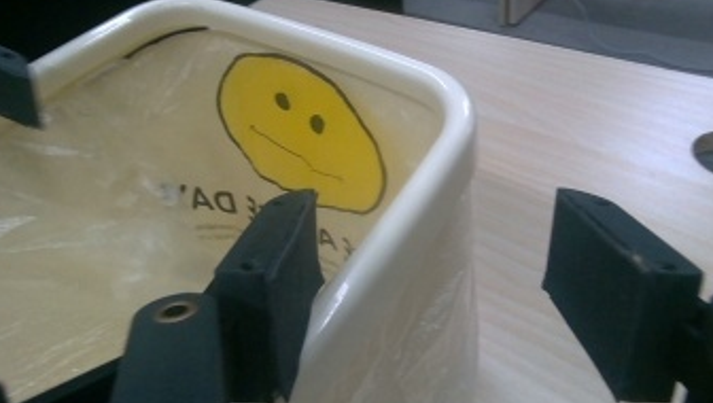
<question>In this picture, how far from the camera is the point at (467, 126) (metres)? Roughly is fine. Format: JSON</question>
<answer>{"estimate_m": 0.13}</answer>
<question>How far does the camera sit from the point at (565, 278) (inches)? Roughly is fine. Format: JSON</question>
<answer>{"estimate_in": 4}</answer>
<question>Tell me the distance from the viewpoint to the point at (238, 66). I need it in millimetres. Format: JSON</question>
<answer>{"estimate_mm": 200}</answer>
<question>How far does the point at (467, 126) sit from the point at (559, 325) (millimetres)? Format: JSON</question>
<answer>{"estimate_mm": 154}</answer>
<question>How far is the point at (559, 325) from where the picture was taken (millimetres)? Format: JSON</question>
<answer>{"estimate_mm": 231}</answer>
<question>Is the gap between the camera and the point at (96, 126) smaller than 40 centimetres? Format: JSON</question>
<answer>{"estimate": true}</answer>
